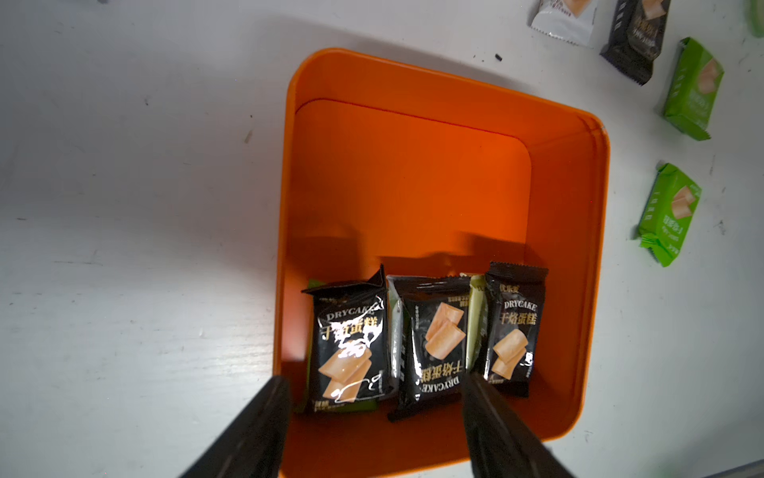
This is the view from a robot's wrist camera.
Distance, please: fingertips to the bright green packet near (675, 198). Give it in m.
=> 0.328
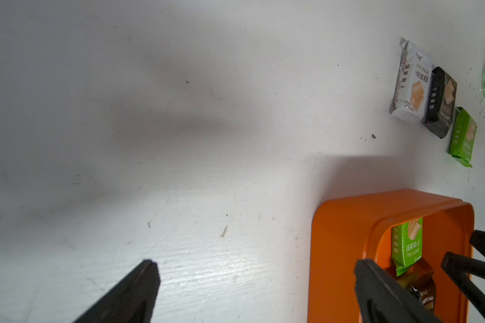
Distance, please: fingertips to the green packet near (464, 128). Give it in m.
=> 0.396
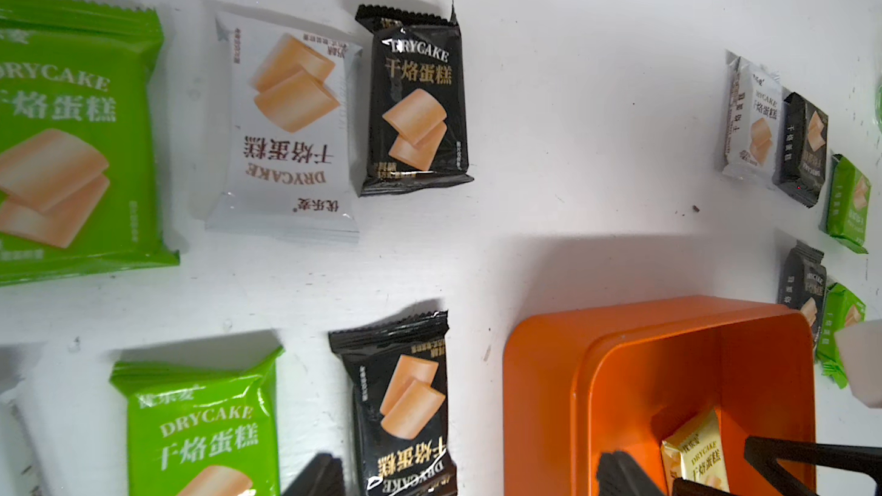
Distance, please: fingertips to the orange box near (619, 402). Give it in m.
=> 0.180
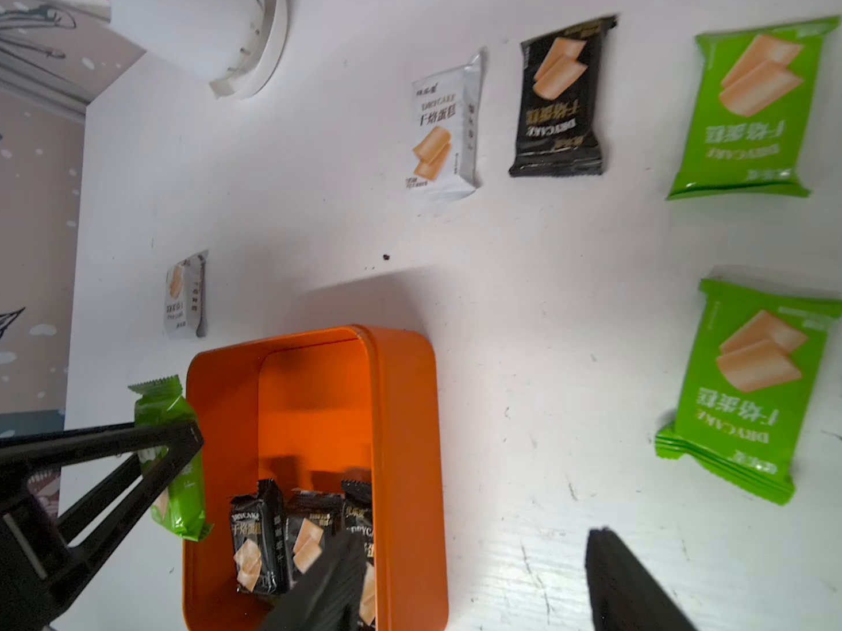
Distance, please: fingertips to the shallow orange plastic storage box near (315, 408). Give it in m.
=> 0.238
